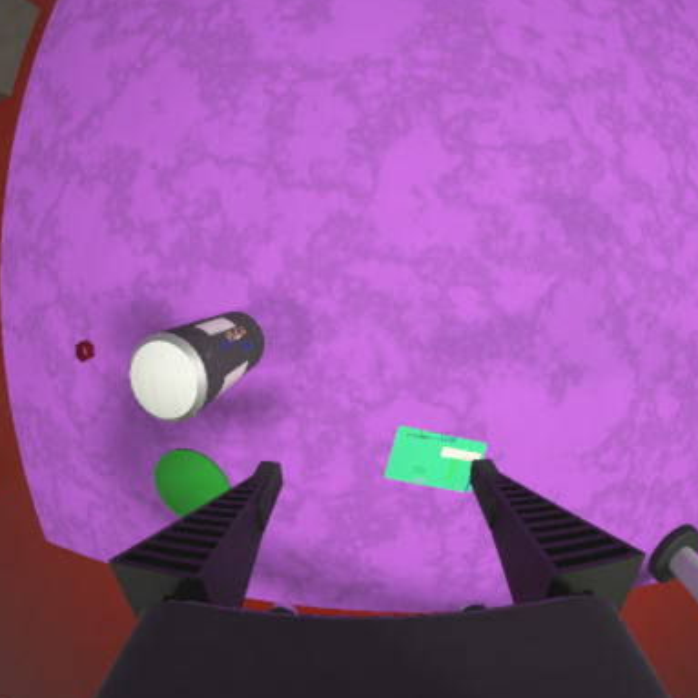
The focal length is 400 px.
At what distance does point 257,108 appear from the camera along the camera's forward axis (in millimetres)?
300

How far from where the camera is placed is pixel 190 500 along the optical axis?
368 mm

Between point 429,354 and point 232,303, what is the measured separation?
17.5 centimetres

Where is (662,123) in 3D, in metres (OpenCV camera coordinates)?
(0.318, -0.240, 0.271)

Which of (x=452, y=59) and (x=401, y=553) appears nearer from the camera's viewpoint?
(x=452, y=59)

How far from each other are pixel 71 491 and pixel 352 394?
0.375 meters

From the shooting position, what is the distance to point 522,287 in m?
0.315

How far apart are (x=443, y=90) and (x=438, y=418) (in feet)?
0.960

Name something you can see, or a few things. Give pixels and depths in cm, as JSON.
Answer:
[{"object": "can", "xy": [194, 363], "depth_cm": 20.5}, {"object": "nut", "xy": [81, 350], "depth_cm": 34.6}, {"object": "coaster", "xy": [188, 480], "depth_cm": 36.3}, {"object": "card", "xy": [432, 458], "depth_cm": 34.7}]

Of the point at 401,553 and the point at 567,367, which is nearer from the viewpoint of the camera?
the point at 567,367

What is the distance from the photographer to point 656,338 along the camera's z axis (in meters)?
0.314

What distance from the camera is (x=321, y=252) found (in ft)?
1.052

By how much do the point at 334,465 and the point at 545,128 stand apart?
366mm

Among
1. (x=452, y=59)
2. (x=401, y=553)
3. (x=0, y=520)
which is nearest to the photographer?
(x=452, y=59)

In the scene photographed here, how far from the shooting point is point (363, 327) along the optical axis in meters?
0.330

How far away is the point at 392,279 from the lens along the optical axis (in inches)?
12.65

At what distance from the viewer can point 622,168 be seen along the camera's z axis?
0.287m

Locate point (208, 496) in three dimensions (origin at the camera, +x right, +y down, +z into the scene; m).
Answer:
(-0.144, 0.147, 0.365)
